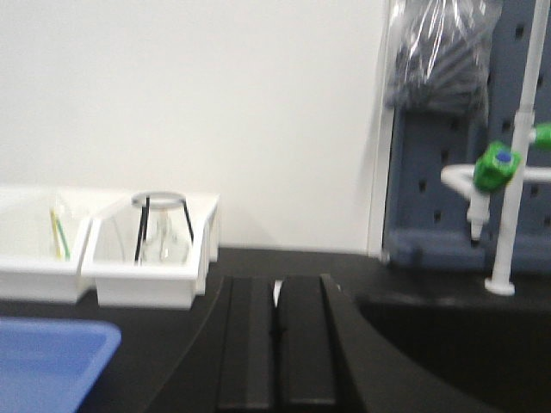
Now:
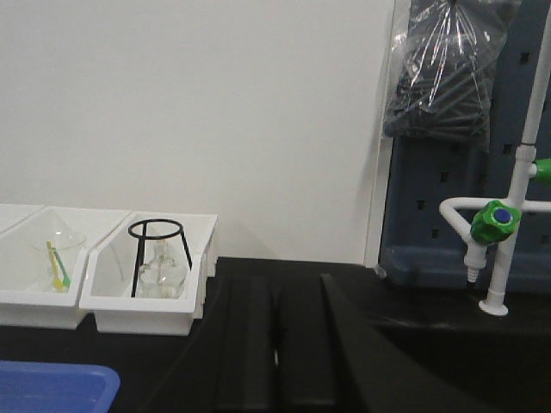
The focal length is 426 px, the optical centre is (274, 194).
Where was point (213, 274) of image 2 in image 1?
[215, 258]
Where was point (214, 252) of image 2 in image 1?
[217, 235]
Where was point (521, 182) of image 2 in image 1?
[521, 145]
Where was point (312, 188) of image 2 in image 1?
[314, 171]
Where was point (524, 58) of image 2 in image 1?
[519, 33]
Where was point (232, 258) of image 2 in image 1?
[235, 246]
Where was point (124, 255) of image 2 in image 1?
[126, 233]
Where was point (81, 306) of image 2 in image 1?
[82, 273]
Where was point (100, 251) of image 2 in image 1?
[102, 220]
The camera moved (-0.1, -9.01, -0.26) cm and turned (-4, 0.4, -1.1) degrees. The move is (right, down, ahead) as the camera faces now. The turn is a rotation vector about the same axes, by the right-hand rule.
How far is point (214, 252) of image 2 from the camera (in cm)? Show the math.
Match in image 1: (217, 235)
Lens distortion: small
With the camera's turn undone = (217, 235) rotated by (4, -0.4, 1.1) degrees = (214, 204)
Shift in y = 204 − 252 = -48 px
Pixels from centre = 204 − 194 = 10 px
Depth = (focal length × move down − pixels from centre × move ahead) / shift = (426 × (-9.01) − 10 × (-0.26)) / (-48) = (-3838.26 − (-2.6)) / (-48) = -3835.66 / (-48) = 79.9 cm
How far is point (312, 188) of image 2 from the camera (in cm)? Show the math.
Match in image 1: (314, 171)
Lens distortion: small
With the camera's turn undone = (314, 171) rotated by (4, -0.4, 1.1) degrees = (312, 142)
Shift in y = 142 − 188 = -46 px
Pixels from centre = 142 − 194 = -52 px
Depth = (focal length × move down − pixels from centre × move ahead) / shift = (426 × (-9.01) − (-52) × (-0.26)) / (-46) = (-3838.26 − 13.52) / (-46) = -3851.78 / (-46) = 83.7 cm
